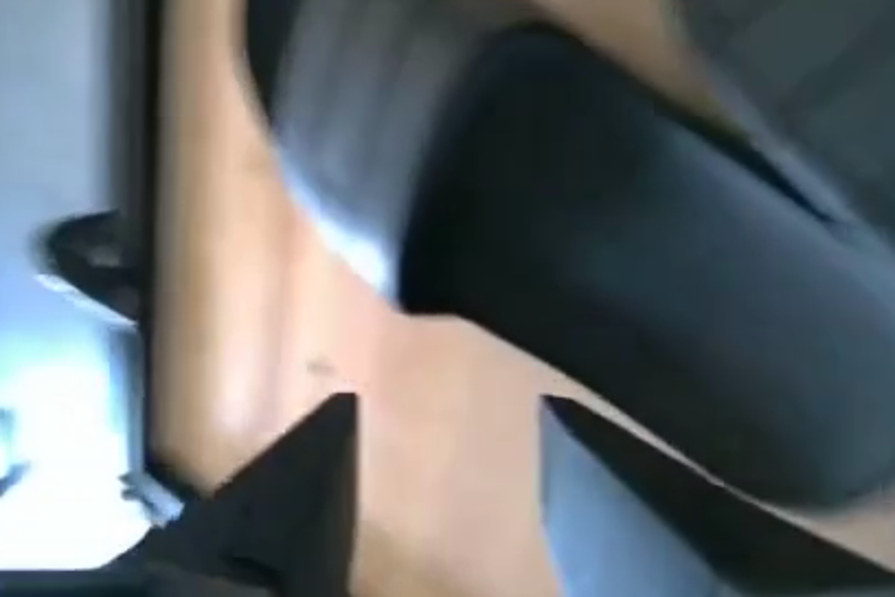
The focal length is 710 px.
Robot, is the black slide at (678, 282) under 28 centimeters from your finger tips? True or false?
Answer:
true
